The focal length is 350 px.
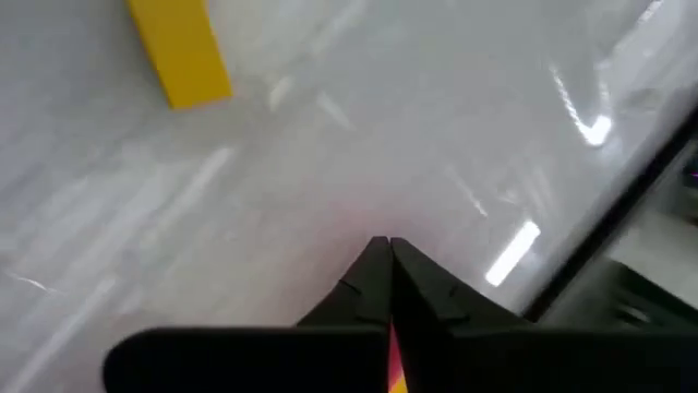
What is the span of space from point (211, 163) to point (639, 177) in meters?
0.41

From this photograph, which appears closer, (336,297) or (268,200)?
(336,297)

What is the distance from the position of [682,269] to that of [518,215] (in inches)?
130.55

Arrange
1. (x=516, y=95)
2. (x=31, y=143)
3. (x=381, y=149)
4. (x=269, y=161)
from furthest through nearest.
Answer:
(x=516, y=95)
(x=381, y=149)
(x=269, y=161)
(x=31, y=143)

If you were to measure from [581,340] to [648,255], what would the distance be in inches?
117.40

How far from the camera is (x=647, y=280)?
2.42 m

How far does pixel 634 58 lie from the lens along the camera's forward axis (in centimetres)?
28.8

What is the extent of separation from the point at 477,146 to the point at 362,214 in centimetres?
9.4

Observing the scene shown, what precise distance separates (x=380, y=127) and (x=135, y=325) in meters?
0.16

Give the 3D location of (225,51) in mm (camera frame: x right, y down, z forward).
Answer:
(-53, -63, 153)

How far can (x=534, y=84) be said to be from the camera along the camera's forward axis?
9.67 inches

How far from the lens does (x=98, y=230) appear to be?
0.508 feet

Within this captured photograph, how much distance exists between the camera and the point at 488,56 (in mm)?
219

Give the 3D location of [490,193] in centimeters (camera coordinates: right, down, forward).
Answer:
(10.6, -0.2, 26.2)

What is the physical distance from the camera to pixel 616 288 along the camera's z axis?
219.9 cm

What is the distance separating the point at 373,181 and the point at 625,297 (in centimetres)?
280.4

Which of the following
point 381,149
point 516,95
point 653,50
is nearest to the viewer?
point 381,149

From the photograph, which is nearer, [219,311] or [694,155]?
[219,311]

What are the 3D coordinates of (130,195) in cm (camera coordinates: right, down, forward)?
(-9.6, 0.0, 15.6)

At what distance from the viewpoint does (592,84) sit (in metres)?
0.28

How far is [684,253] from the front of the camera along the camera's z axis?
99.04 inches

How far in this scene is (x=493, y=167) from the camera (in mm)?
254

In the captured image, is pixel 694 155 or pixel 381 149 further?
pixel 694 155
